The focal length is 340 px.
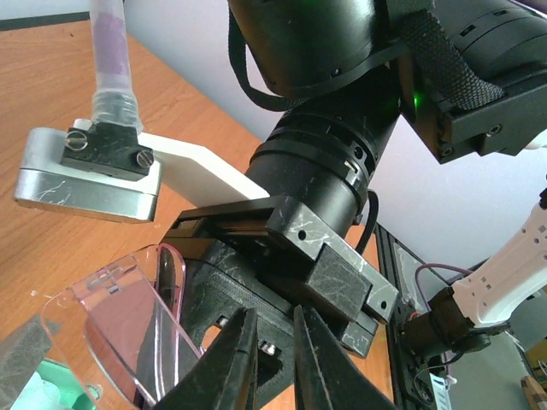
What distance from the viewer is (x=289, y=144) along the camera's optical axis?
0.478ft

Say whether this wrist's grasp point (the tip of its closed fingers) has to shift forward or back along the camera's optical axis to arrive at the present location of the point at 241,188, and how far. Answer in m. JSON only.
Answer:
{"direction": "forward", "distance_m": 0.024}

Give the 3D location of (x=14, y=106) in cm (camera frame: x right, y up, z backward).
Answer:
(-28.3, 11.0, -36.6)

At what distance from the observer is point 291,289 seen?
0.11 metres

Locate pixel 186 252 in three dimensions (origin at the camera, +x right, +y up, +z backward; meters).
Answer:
(-0.032, -0.017, -0.126)

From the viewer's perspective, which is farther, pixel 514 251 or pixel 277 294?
pixel 514 251

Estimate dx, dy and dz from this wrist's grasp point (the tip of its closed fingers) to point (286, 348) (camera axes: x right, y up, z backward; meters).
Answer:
(0.005, -0.020, -0.032)

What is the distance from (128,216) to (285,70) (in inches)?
3.17

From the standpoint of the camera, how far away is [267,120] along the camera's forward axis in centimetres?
71.5

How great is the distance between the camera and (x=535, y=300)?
1295 millimetres

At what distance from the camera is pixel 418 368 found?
518mm

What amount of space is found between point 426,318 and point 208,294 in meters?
0.51

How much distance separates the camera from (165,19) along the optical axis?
0.64 m

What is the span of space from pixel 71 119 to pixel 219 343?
16.96 inches

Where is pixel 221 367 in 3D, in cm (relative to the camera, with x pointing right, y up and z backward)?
(-0.9, -3.0, -6.1)

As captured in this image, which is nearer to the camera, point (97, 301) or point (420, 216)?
point (97, 301)

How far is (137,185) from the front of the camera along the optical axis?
0.11 m

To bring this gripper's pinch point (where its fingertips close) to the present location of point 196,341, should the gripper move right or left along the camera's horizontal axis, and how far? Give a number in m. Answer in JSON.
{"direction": "left", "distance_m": 0.027}

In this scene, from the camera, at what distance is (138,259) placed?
0.11 metres

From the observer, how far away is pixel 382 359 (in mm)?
500

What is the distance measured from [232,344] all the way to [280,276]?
0.141 feet

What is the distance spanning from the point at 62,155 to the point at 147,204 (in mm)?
28

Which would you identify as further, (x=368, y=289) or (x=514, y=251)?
(x=514, y=251)

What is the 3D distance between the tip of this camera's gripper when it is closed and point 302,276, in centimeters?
1.8

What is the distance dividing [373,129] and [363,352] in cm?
9.7

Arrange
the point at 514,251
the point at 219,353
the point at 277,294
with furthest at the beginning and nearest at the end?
the point at 514,251 → the point at 277,294 → the point at 219,353

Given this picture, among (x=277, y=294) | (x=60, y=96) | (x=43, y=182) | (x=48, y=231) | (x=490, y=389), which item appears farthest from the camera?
(x=490, y=389)
